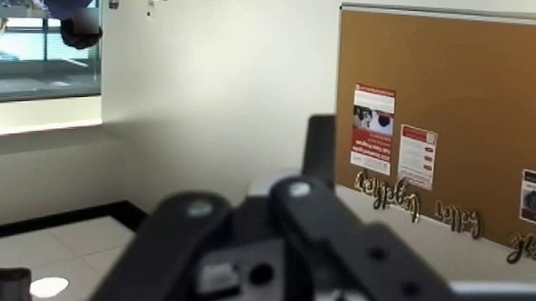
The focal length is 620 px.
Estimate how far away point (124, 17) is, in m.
5.173
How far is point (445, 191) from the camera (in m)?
2.908
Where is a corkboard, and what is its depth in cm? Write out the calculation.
Location: (494, 80)
Edges: (497, 241), (524, 22)
Span in pixels = √((524 - 497)² + (241 - 22)²) = 221 px
Actual span ≈ 96.8 cm
Distance = focal length · actual span / span in pixels = 620 · 96.8 / 221 = 271.6 cm
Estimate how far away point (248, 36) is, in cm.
395.9
